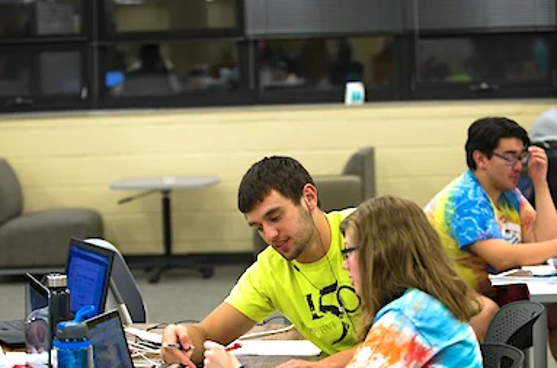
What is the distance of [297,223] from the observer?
332 cm

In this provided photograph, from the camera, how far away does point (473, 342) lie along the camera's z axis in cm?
276

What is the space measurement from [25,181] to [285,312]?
6.35 meters

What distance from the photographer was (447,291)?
2.73 meters

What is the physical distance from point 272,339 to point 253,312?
256 mm

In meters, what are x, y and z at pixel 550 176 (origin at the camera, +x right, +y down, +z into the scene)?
(1.62, -0.04, 7.60)

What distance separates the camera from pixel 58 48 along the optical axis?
9.73 m

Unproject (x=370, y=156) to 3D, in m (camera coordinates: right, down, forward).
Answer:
(0.64, -0.19, 8.96)

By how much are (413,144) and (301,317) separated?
598 cm

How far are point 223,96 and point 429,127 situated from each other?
5.17 ft

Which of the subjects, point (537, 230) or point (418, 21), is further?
point (418, 21)

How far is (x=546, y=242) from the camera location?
453 cm

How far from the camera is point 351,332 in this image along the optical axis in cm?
335

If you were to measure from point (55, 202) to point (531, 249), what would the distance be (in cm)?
563

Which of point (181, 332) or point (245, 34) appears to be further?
point (245, 34)

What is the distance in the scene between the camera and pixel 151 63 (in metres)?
9.75

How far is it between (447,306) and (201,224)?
680 cm

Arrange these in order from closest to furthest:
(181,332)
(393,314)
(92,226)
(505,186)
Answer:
(393,314) → (181,332) → (505,186) → (92,226)

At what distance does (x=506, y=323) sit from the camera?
3.31m

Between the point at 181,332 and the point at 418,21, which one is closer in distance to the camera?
the point at 181,332

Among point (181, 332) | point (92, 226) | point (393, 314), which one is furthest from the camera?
point (92, 226)

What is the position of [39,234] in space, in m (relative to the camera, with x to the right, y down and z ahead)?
(-1.64, 0.35, 8.89)

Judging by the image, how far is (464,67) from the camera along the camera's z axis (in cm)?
955
